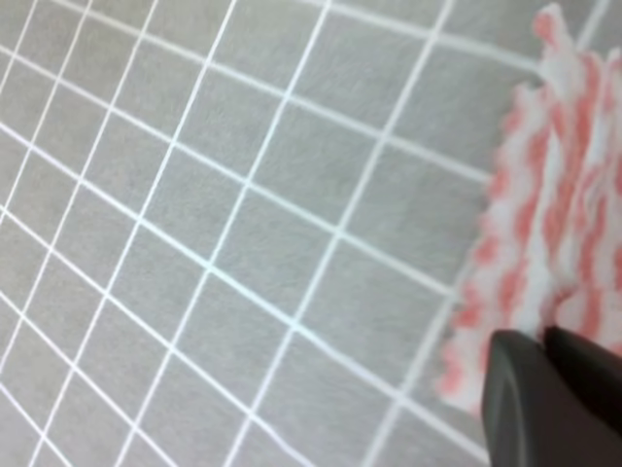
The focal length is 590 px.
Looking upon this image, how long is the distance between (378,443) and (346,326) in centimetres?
4.0

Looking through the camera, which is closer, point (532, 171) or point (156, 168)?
point (532, 171)

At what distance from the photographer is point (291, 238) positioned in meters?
0.22

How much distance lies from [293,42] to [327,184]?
0.197ft

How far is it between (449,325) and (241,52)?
0.14 m

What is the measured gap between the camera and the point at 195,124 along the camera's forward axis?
254 millimetres

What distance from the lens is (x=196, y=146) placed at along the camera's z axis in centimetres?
25.2

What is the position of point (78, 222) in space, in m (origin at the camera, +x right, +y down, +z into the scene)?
(-0.107, -0.014, 0.285)

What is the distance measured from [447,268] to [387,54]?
0.08 meters

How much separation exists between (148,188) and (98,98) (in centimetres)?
6.0

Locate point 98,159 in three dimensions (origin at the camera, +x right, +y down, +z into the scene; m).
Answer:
(-0.096, -0.044, 0.283)

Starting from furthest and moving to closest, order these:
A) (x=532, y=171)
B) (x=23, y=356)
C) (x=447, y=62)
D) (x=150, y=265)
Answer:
(x=23, y=356)
(x=150, y=265)
(x=447, y=62)
(x=532, y=171)

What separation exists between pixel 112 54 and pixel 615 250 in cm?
23.6

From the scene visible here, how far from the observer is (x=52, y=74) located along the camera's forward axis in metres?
0.31

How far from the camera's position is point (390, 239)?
20.2 centimetres

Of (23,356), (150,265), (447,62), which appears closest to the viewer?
(447,62)

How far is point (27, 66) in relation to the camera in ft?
1.05

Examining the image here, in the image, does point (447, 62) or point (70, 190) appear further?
point (70, 190)

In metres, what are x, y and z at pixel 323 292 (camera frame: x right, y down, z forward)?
(0.008, 0.015, 0.213)

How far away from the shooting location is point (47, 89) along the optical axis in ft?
1.02

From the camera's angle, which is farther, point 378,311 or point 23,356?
point 23,356

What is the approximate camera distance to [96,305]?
273 millimetres

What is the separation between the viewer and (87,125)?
0.951 ft
